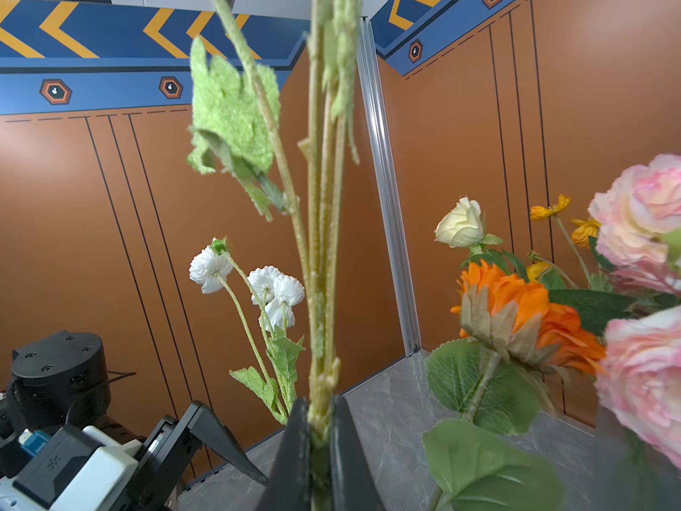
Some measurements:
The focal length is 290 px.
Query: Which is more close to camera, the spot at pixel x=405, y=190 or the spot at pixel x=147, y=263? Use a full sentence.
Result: In the comparison between the spot at pixel x=405, y=190 and the spot at pixel x=147, y=263, the closer to the camera is the spot at pixel x=147, y=263.
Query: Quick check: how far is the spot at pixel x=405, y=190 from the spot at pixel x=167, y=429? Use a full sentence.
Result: The spot at pixel x=167, y=429 lies at a distance from the spot at pixel x=405, y=190 of about 77.5 cm.
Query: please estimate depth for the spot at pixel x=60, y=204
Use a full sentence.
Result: The distance between the camera and the spot at pixel x=60, y=204 comes out to 51.3 cm.
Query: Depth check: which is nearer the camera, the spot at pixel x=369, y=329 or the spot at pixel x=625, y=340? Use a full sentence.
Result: The spot at pixel x=369, y=329 and the spot at pixel x=625, y=340 differ in depth, and the closer of them is the spot at pixel x=625, y=340.
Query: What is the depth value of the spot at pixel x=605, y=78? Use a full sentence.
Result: Judging by eye, the spot at pixel x=605, y=78 is 45.8 cm from the camera.
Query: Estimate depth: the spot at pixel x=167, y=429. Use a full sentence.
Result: The spot at pixel x=167, y=429 appears at a camera distance of 23.6 cm.
